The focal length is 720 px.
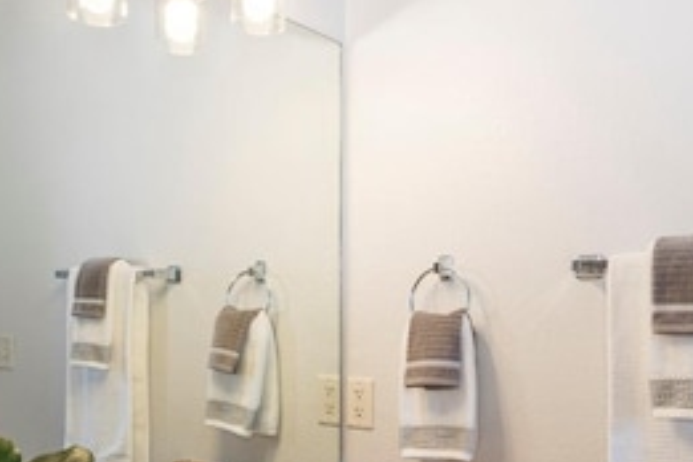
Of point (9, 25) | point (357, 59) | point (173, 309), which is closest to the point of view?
point (9, 25)

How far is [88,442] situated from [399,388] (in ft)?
2.25

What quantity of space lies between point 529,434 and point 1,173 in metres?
1.09

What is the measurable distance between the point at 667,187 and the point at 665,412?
434 mm

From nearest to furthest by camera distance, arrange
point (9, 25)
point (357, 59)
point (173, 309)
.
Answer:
point (9, 25) → point (173, 309) → point (357, 59)

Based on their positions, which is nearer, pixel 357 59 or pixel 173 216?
pixel 173 216

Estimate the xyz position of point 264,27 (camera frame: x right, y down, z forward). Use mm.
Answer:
(-168, -418, 1576)

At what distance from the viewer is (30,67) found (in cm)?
125

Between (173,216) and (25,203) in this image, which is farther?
(173,216)

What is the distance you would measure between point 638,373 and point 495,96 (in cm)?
66

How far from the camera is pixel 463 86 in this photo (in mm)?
1604

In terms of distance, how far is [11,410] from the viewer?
1.16m

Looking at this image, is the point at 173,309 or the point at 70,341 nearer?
the point at 70,341

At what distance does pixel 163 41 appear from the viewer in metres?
1.49

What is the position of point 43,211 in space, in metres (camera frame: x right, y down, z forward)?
(-0.51, -0.03, 1.25)

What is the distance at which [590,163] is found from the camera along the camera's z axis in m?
1.43

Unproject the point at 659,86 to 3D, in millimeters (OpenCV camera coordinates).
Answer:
(599, -269, 1367)

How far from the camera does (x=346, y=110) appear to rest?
1792 mm

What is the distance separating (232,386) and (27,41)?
0.79 meters

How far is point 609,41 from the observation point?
143 cm

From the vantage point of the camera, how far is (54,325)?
1.24m

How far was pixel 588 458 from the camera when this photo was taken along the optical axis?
4.48ft

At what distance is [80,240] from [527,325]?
881 mm
